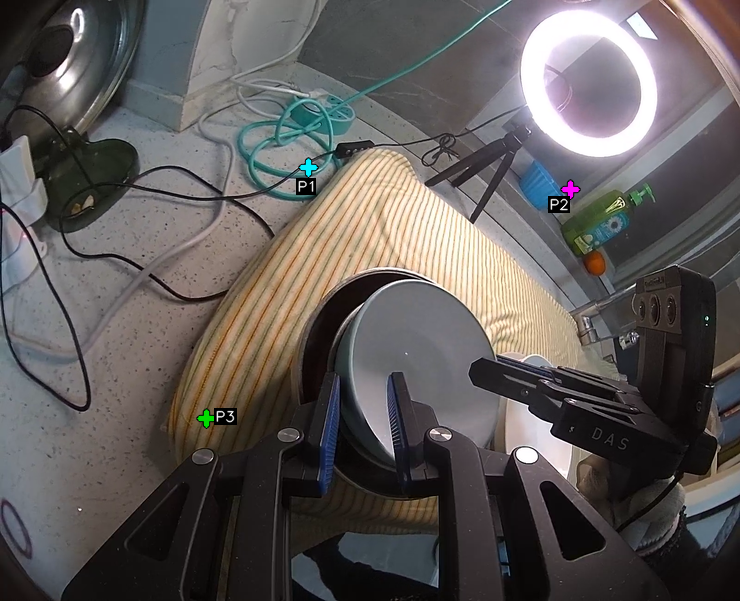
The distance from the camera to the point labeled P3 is 155 millimetres.
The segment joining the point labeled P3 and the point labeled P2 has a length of 844 millimetres.
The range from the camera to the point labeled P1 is 340 millimetres.
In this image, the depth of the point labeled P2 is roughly 553 millimetres.
